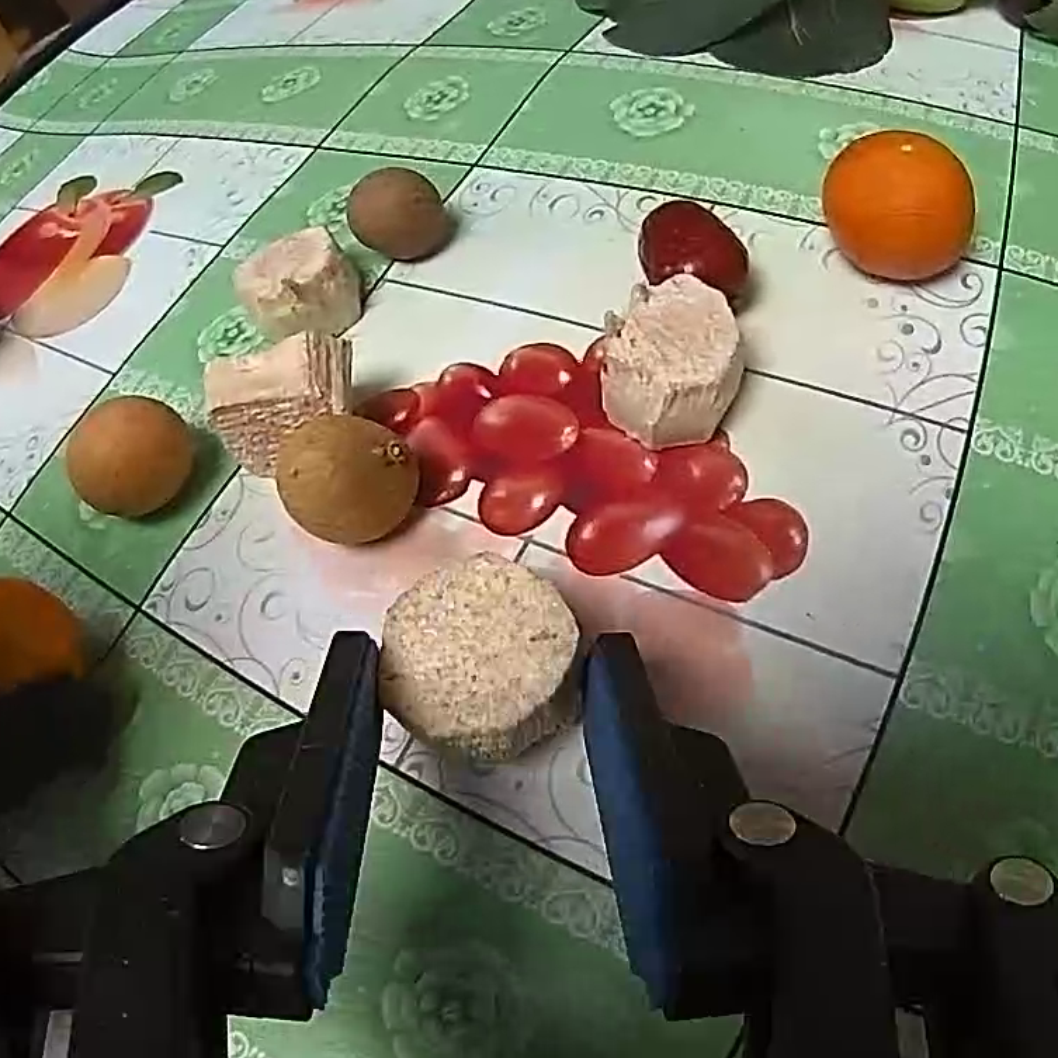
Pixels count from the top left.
Determine if the small brown fruit at (401, 219) sits right or left of the orange at (892, 194) in the picture. left
Fingers open to 0.01m. Is the small brown fruit at (401, 219) too wide for them? yes
